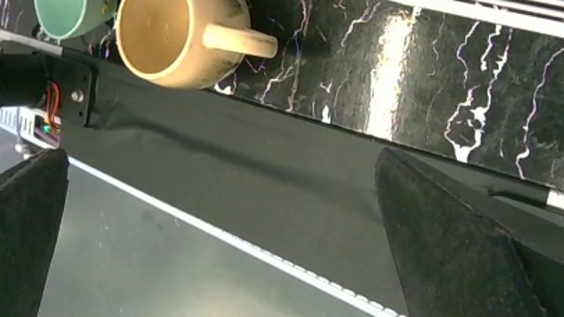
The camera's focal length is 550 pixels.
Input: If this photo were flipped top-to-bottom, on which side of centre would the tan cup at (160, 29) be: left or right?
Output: left
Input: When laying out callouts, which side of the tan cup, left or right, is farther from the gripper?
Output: left
